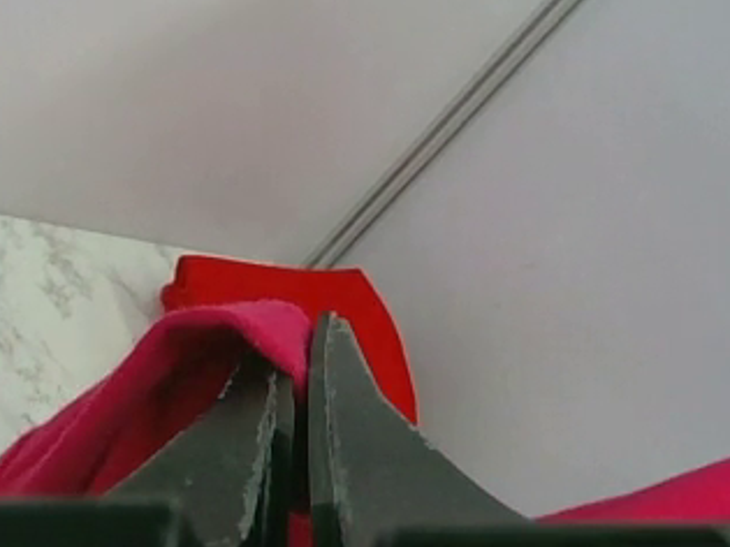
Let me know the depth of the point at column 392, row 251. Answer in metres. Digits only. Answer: 1.212
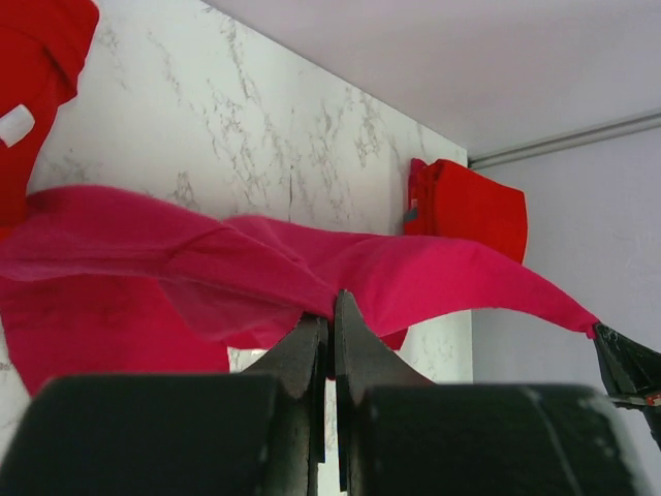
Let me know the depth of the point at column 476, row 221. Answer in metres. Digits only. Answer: 0.701
